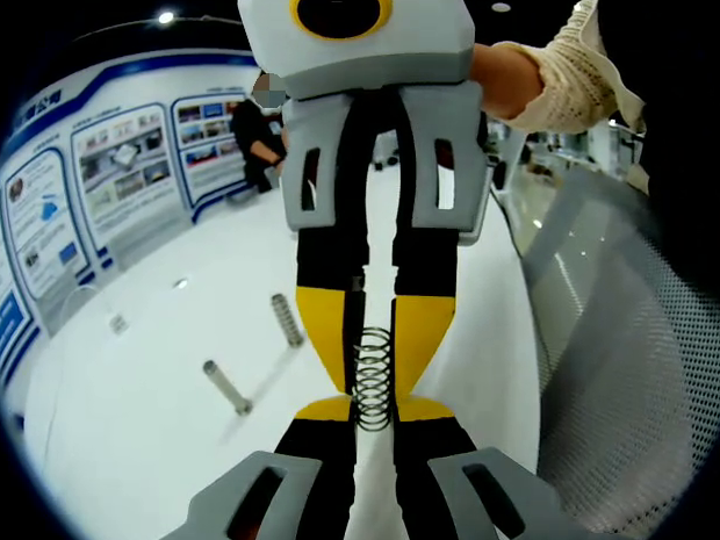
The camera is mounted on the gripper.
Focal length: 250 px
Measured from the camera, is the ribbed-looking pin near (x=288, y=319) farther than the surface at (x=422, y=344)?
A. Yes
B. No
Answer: A.
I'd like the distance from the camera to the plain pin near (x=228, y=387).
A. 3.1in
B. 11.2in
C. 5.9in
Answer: C.
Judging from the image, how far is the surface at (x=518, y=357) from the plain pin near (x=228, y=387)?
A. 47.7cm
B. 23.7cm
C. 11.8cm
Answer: B.
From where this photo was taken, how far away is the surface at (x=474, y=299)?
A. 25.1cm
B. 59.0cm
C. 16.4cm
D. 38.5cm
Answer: A.
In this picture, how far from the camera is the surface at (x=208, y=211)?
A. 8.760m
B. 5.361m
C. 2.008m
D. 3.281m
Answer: C.
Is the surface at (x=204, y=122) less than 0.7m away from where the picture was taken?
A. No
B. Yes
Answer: A.
